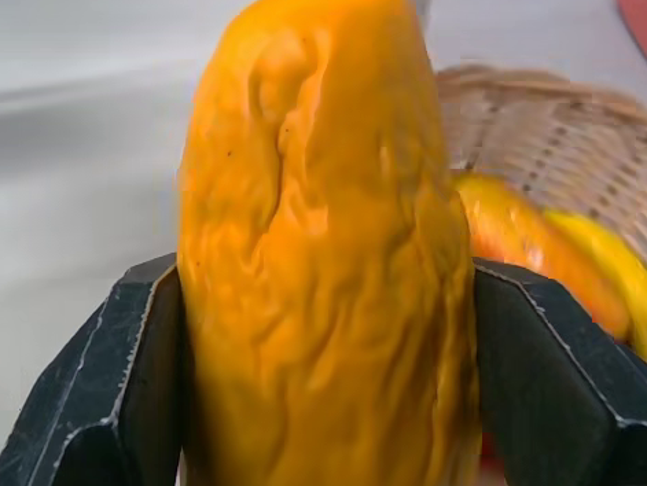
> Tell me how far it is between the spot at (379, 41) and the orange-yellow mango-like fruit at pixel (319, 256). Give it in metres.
Looks like 0.033 m.
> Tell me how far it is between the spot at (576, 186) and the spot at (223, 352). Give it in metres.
Looks like 0.253 m.
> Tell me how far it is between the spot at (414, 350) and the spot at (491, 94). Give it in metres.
Looks like 0.206 m.
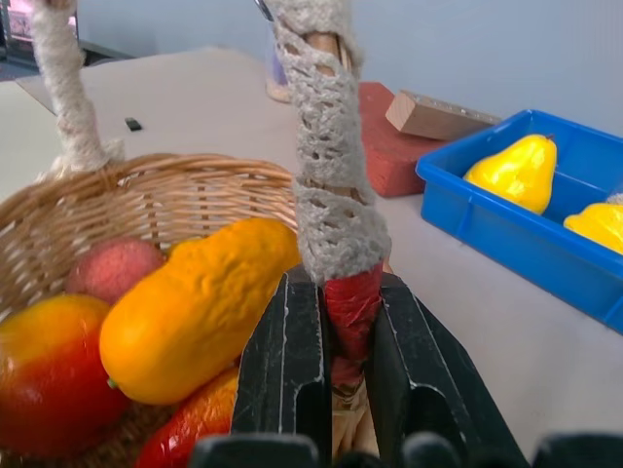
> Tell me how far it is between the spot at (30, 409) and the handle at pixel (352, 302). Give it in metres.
Looks like 0.143 m.
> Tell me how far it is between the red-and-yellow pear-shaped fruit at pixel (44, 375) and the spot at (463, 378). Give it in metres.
Looks like 0.155 m.
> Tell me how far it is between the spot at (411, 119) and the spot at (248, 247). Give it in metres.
Looks like 0.292 m.
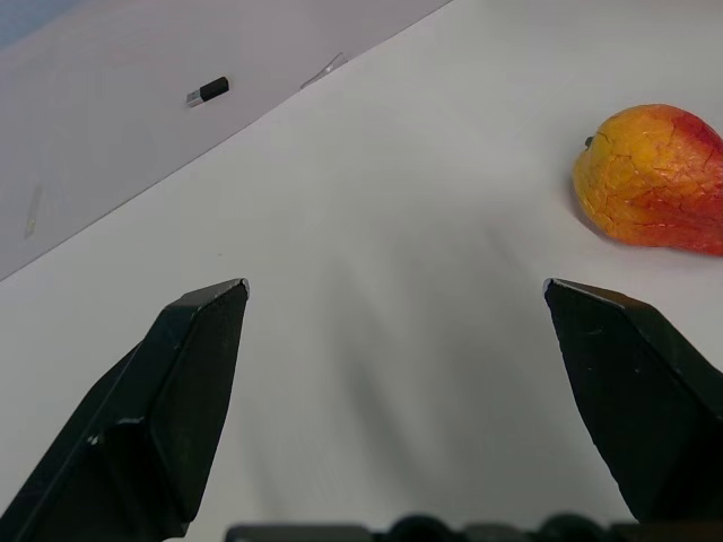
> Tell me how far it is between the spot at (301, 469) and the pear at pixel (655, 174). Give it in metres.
Looks like 0.177 m.
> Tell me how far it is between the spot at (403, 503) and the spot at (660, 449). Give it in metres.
Looks like 0.119 m.
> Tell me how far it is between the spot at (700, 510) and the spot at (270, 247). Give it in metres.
Looks like 0.220 m.
